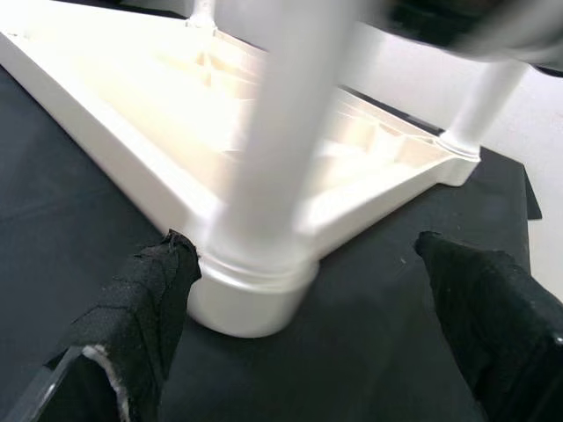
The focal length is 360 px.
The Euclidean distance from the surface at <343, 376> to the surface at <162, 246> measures 9.3 centimeters.
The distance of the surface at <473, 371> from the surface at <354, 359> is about 7.9 centimeters.
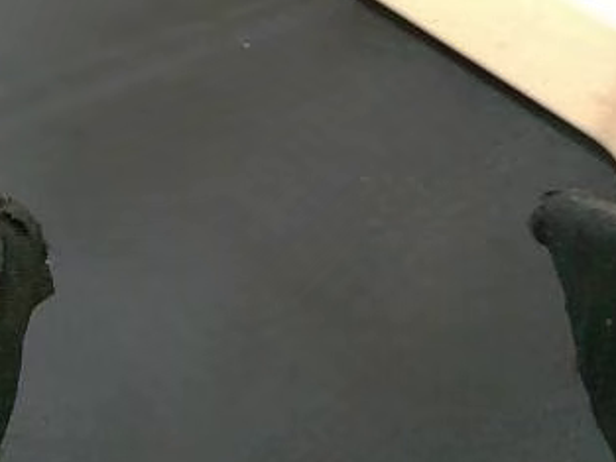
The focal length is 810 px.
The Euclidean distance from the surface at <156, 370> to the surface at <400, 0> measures 15.1 centimeters.
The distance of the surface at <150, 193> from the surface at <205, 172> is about 1.5 centimeters.
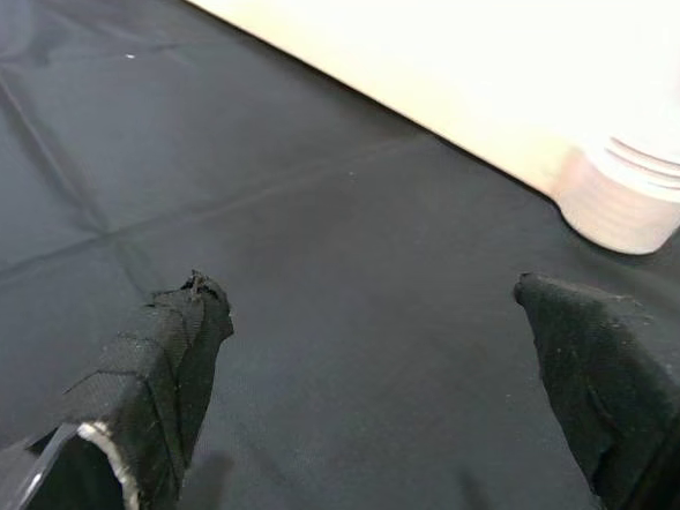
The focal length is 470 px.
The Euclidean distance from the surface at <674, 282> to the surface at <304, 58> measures 26.6 centimeters.
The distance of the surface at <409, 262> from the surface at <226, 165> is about 9.9 centimeters.
